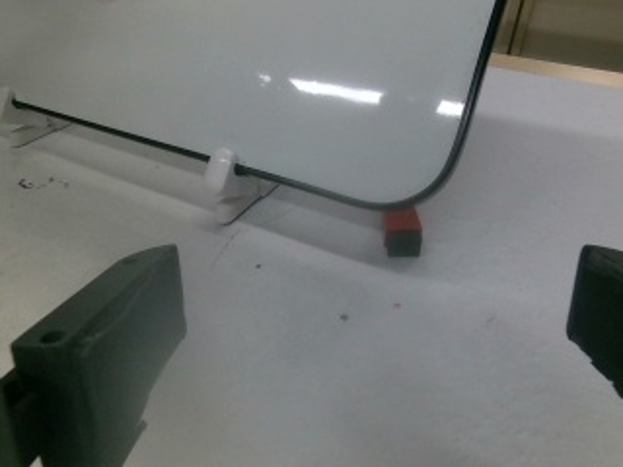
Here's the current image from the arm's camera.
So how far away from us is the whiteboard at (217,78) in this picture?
19.9 cm
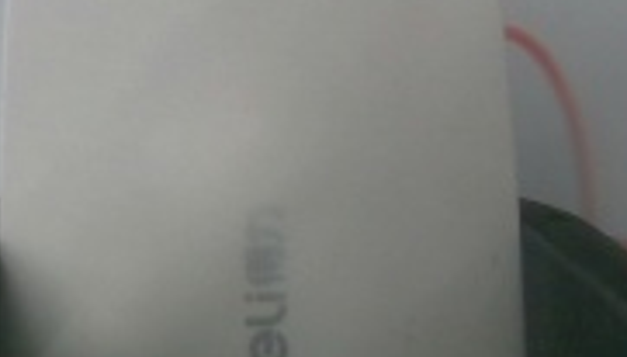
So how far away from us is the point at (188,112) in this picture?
8.7 cm
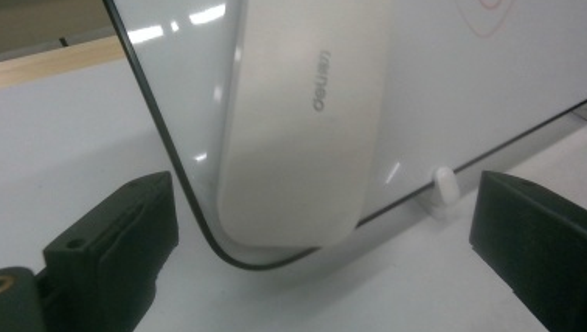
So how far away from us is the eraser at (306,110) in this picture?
12.9 cm
